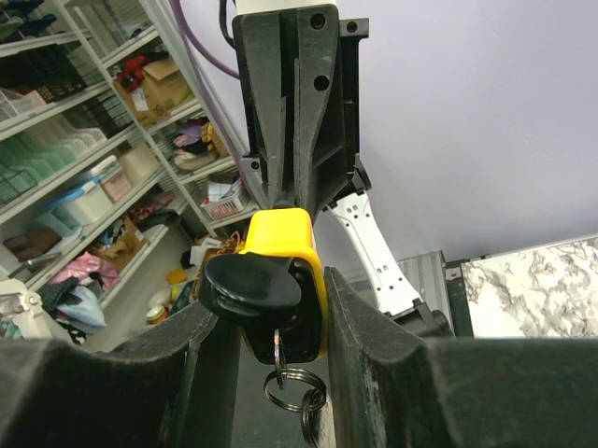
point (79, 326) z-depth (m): 1.67
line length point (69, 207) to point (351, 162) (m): 2.04
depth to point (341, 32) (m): 0.20
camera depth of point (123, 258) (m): 2.02
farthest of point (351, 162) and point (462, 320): point (462, 320)
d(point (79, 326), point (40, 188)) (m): 0.67
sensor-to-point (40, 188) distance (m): 1.70
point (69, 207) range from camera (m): 1.87
